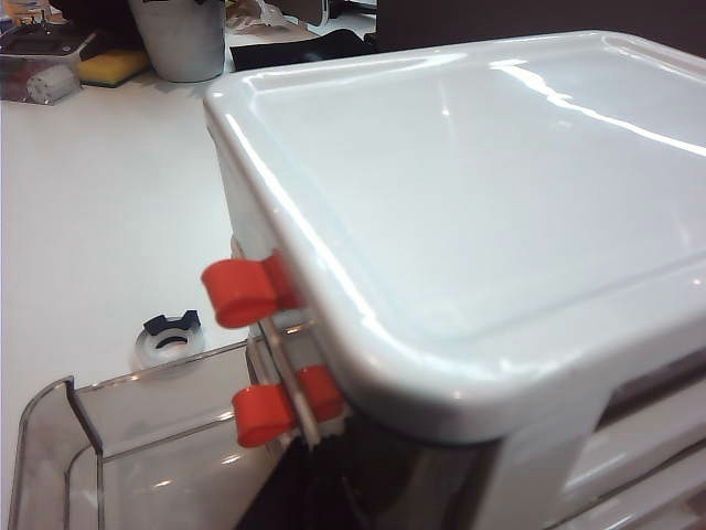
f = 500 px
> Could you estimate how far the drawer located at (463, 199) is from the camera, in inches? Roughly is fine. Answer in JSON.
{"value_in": 4}
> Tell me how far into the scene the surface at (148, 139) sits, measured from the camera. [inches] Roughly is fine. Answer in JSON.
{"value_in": 27}
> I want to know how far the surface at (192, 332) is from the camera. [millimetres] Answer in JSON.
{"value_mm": 395}
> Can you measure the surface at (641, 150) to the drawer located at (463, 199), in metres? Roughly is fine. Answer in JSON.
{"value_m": 0.05}
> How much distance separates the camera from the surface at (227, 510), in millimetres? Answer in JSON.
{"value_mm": 288}
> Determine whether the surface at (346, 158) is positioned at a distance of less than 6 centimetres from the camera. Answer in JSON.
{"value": false}
